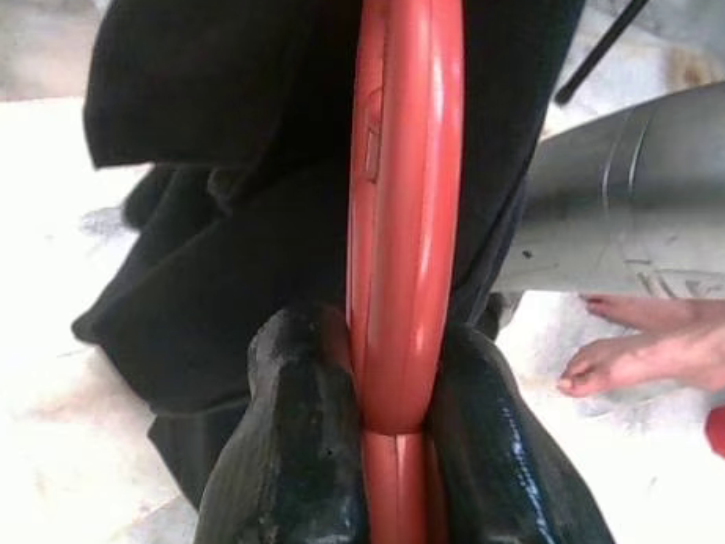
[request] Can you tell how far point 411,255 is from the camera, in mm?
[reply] 69 millimetres
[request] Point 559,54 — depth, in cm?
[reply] 9.8 centimetres
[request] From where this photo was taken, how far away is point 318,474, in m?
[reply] 0.060 metres
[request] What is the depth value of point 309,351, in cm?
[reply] 7.7 centimetres
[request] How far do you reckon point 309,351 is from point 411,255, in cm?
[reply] 1.8 centimetres
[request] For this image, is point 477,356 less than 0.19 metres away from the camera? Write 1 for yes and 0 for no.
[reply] 1
